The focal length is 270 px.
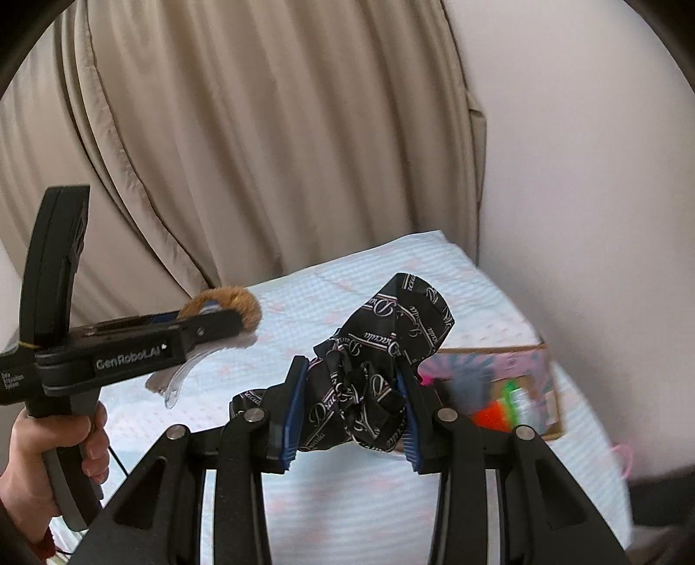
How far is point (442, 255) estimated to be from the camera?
737 mm

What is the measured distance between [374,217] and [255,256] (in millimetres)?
428

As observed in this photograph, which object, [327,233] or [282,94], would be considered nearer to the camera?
[282,94]

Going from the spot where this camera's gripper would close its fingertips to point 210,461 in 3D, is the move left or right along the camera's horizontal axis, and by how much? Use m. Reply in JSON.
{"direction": "left", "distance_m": 0.043}

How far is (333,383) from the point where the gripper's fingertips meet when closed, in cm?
2.6

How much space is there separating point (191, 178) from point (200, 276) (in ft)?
1.180

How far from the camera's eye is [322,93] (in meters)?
0.562

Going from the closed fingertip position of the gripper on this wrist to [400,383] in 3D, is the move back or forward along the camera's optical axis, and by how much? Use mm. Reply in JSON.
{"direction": "back", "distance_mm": 29}

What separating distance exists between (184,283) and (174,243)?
0.483ft

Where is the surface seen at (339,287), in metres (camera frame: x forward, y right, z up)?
(0.734, -0.024, 0.019)

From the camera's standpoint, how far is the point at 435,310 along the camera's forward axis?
0.461ft

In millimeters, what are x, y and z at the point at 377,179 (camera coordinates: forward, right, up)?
(790, 92, 362)

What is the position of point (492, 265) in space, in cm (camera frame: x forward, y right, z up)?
(85.6, 51.6, 10.2)

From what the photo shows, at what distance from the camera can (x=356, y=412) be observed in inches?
3.96

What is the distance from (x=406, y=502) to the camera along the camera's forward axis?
33.3 cm

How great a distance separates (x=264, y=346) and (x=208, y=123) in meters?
0.644

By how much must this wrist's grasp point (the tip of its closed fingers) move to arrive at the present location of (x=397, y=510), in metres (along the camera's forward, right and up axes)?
(0.196, 0.078, -0.317)

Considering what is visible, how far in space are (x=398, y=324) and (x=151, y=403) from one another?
0.808 meters

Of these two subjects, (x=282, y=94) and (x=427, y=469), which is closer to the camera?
(x=427, y=469)

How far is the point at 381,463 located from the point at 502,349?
29.1 centimetres

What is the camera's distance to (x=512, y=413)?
340mm

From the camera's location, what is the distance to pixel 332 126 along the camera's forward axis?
0.636 meters

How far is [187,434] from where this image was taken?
6.4cm

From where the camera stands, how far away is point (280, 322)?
2.302 feet

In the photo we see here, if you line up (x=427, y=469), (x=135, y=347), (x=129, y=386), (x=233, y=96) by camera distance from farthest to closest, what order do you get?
1. (x=129, y=386)
2. (x=233, y=96)
3. (x=135, y=347)
4. (x=427, y=469)

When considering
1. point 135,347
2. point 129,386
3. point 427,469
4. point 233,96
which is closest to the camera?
point 427,469

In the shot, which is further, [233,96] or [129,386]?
[129,386]
